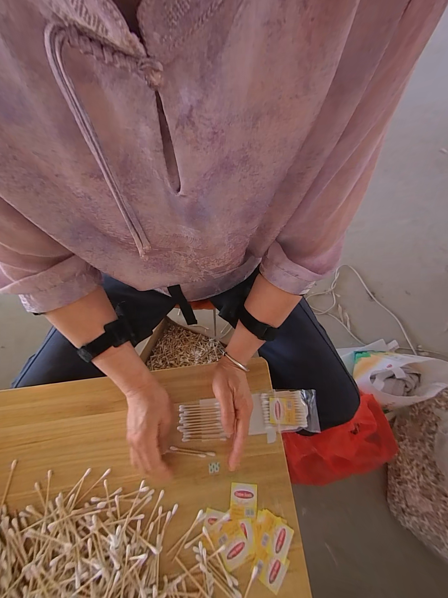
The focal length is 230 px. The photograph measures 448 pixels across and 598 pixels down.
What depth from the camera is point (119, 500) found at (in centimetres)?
33.3

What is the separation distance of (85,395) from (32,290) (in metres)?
0.217

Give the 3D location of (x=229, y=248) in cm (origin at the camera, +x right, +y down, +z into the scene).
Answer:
(0.6, -5.9, 26.4)

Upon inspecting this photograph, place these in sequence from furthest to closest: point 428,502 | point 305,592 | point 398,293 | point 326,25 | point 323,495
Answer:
1. point 398,293
2. point 323,495
3. point 428,502
4. point 305,592
5. point 326,25

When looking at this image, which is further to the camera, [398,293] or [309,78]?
[398,293]

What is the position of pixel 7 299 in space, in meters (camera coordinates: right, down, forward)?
(-0.897, 0.002, 0.937)

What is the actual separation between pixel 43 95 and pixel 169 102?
0.073m

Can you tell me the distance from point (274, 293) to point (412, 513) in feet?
2.841

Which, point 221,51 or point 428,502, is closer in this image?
point 221,51

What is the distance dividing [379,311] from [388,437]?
1.721ft

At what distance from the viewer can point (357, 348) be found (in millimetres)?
942

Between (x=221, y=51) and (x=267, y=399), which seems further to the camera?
(x=267, y=399)

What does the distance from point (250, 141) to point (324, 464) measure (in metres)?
0.855

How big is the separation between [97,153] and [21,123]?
5.0 centimetres

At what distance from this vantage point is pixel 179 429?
37.4 centimetres

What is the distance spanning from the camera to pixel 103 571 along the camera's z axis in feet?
0.947

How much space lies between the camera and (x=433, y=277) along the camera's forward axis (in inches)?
44.15

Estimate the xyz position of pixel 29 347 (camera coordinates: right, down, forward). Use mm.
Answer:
(-765, 190, 888)

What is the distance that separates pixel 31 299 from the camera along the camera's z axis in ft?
0.891

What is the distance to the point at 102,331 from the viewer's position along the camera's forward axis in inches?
12.23

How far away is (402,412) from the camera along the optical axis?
82.2cm

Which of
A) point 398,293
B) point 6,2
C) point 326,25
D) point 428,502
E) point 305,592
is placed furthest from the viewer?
point 398,293

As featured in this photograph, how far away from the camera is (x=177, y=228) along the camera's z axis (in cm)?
22.0
